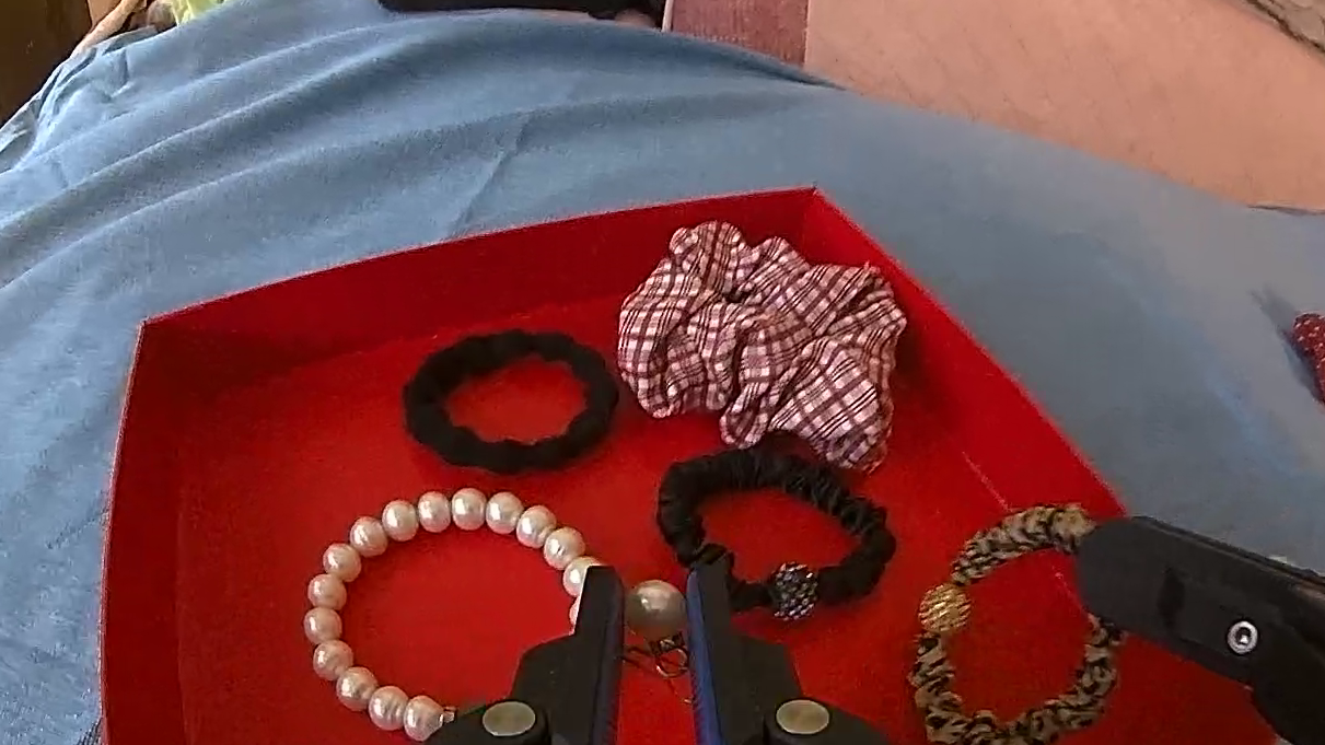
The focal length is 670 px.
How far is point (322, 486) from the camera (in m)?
0.167
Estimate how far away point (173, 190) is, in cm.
25.7
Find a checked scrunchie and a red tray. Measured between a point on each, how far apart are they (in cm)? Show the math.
Checked scrunchie: at (760, 339), depth ≈ 17.4 cm
Red tray: at (159, 514), depth ≈ 14.2 cm
Gap across the image ≈ 16.6 cm
Depth gap = 17.4 − 14.2 = 3.2 cm
Total distance = √(gap across the image² + depth gap²) = √(16.6² + 3.2²) = 16.9 cm
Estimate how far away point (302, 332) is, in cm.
18.7
